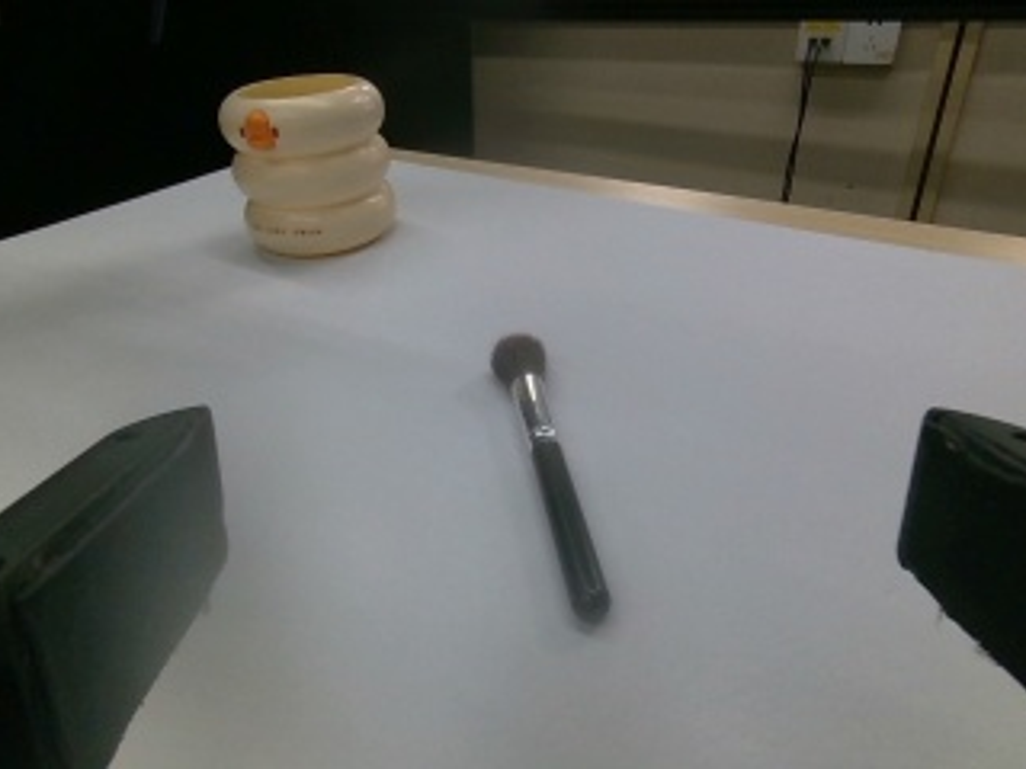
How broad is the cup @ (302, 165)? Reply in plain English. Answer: 9.6 cm, roughly.
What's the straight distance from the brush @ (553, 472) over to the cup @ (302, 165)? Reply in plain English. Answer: About 27.6 cm.
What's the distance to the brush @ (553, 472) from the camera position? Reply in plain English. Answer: Its depth is about 24.5 cm.
